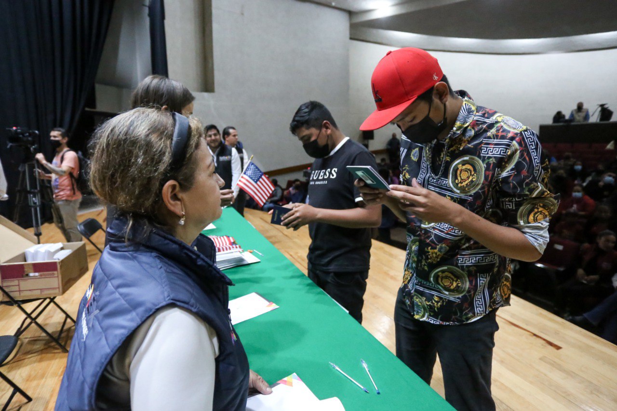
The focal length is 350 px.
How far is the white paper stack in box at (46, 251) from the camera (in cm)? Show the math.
Edges: (24, 251), (62, 248)
Actual size ≈ 24.8 cm
Apparent size = sqrt((62 - 24)^2 + (251 - 248)^2) = 38 px
Depth = focal length * actual size / apparent size = 350 * 24.8 / 38 = 228.4 cm
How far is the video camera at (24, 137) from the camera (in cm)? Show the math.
Edges: (7, 136), (38, 138)
Actual size ≈ 31.0 cm
Apparent size = sqrt((38 - 7)^2 + (138 - 136)^2) = 31 px
Depth = focal length * actual size / apparent size = 350 * 31.0 / 31 = 350.0 cm
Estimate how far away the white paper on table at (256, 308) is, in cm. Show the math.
Edges: (231, 322), (278, 305)
Actual size ≈ 20.8 cm
Apparent size = sqrt((278 - 231)^2 + (322 - 305)^2) = 50 px
Depth = focal length * actual size / apparent size = 350 * 20.8 / 50 = 145.6 cm
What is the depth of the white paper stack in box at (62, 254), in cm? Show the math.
Edges: (54, 259), (69, 249)
Actual size ≈ 12.3 cm
Apparent size = sqrt((69 - 54)^2 + (259 - 249)^2) = 18 px
Depth = focal length * actual size / apparent size = 350 * 12.3 / 18 = 239.2 cm
